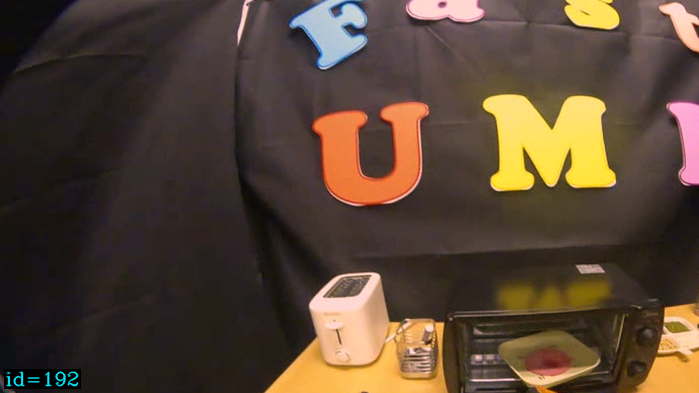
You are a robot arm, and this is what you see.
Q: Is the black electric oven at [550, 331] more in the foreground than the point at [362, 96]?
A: yes
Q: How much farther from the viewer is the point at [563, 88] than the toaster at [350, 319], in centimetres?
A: 13.8
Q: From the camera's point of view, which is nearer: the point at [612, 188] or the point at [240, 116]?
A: point at [612, 188]
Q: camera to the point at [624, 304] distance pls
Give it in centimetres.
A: 27.9
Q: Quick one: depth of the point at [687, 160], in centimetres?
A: 50.4
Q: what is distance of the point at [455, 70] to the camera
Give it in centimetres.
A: 77.1
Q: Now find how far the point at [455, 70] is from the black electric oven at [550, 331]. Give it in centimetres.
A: 74.0
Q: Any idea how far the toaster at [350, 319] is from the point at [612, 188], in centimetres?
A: 70.9
